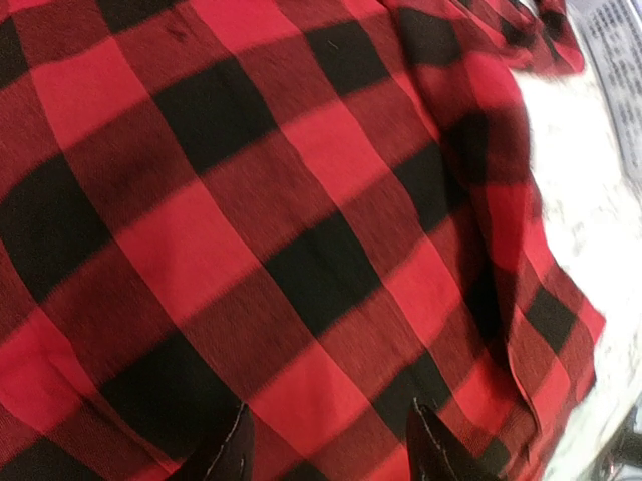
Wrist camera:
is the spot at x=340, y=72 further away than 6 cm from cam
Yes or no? Yes.
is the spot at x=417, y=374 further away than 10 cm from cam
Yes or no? Yes.
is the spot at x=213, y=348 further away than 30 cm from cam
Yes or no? No.
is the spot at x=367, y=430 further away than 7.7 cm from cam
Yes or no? Yes.
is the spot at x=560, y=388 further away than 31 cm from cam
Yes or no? No.
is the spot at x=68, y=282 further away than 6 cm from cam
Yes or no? Yes.
